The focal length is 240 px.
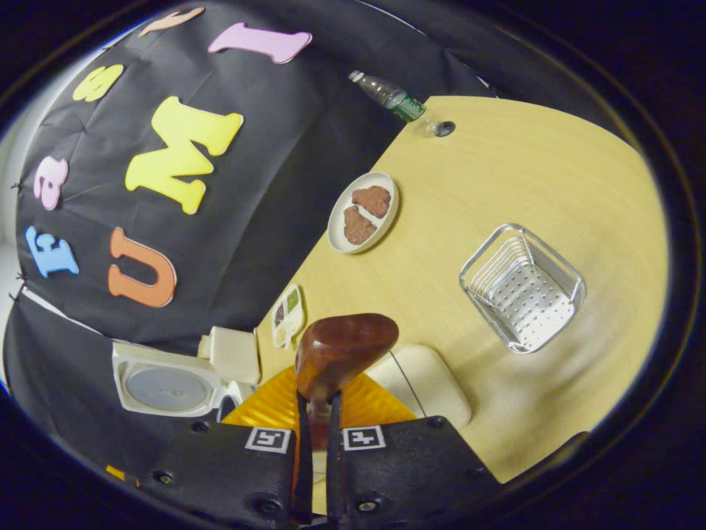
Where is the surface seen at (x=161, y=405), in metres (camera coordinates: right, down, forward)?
(-0.418, 0.370, 0.307)

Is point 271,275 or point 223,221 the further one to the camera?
point 271,275

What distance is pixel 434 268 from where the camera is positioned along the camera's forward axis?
0.328m

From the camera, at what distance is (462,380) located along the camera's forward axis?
0.734 ft

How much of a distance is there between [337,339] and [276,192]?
2.112ft

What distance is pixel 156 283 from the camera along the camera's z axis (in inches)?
25.08

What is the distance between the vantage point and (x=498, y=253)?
24.9cm

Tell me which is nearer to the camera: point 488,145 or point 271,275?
point 488,145

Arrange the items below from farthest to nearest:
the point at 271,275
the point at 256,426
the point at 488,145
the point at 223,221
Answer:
the point at 271,275
the point at 223,221
the point at 488,145
the point at 256,426

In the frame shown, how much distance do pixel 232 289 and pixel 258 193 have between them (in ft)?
1.289

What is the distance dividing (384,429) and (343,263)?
44.8 centimetres

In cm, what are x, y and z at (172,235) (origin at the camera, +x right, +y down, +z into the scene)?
(-57.4, -11.3, 59.5)

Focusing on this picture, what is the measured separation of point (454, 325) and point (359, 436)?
24.2cm

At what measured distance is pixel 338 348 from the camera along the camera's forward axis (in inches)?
2.78

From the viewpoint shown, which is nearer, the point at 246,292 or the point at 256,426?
the point at 256,426

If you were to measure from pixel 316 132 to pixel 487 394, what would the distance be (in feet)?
2.352

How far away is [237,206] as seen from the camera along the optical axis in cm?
61.4

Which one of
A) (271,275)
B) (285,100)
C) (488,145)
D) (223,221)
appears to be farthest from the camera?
(271,275)

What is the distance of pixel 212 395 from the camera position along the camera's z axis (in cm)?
37.6

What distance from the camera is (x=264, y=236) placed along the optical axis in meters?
0.683

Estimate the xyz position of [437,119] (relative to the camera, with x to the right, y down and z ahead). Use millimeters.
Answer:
(204, -361, 406)

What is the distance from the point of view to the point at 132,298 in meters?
0.621

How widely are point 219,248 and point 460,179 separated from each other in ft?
2.264
